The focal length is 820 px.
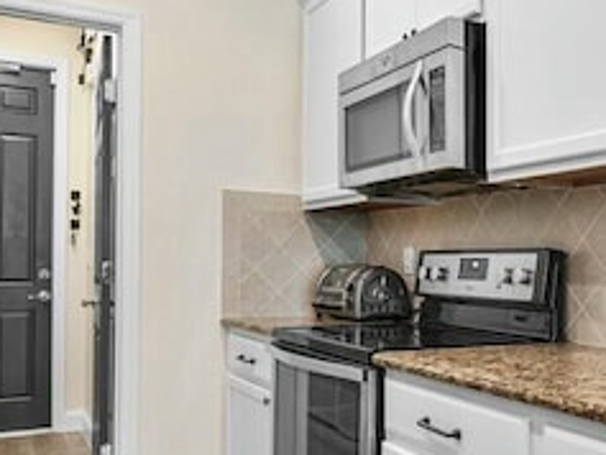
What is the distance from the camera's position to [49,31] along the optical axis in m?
5.30

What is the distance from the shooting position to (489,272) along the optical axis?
2.50m

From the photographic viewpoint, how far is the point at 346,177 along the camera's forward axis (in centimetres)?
292

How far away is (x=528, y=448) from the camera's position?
1482mm

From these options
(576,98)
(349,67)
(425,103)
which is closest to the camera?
(576,98)

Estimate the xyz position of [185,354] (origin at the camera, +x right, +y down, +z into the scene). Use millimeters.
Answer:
(-433, 490, 3352)

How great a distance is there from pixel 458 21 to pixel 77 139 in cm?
369

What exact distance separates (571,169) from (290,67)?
6.15 ft

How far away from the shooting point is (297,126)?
3.54 m

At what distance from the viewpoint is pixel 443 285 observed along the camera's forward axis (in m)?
2.76

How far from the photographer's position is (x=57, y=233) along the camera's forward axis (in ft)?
17.5

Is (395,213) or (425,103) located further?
(395,213)

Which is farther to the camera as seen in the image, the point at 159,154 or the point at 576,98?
the point at 159,154

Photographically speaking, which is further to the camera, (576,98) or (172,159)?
(172,159)

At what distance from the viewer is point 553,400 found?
4.53 feet

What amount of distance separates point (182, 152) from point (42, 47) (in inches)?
93.3

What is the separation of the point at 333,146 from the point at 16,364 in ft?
9.74

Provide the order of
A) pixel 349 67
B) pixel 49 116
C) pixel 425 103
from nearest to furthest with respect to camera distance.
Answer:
pixel 425 103 < pixel 349 67 < pixel 49 116

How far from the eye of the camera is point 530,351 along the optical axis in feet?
6.73

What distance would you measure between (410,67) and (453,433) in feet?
3.71

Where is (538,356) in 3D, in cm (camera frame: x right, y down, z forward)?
(58, 32, 195)

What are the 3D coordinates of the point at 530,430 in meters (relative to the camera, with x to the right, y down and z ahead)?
(0.42, 0.38, 1.48)

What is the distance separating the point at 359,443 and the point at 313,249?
5.03 ft
